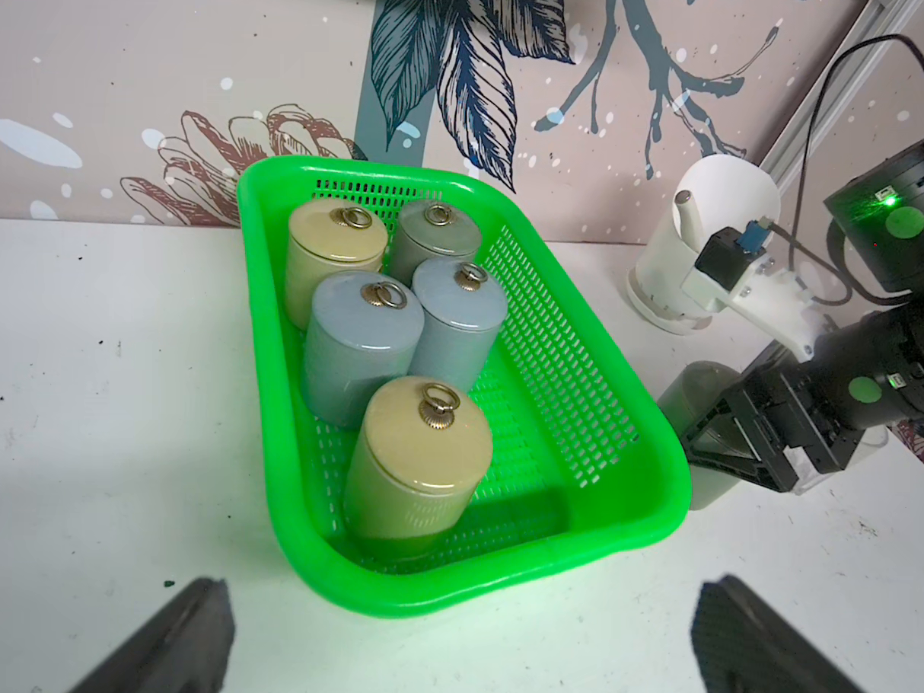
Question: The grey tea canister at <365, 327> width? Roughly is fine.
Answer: Roughly 7 cm.

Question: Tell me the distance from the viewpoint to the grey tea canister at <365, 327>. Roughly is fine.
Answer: 34 cm.

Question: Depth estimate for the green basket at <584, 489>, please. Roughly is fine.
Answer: About 39 cm from the camera.

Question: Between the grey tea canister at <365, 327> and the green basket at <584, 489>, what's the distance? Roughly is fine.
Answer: About 20 cm, straight-line.

